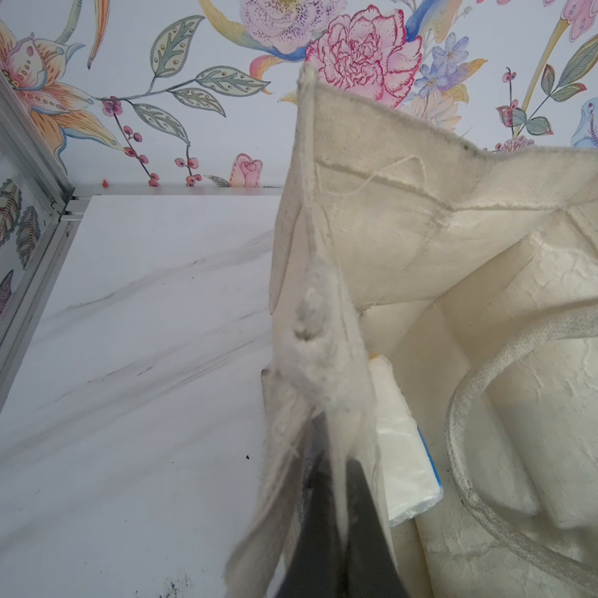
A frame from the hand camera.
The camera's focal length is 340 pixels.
For the TCP to aim directly at the cream fabric canvas bag at (x=412, y=233), the required in-plane correction is 37 mm right and 33 mm up.
To be level with the cream fabric canvas bag at (x=412, y=233), the gripper must still advance 110 mm.
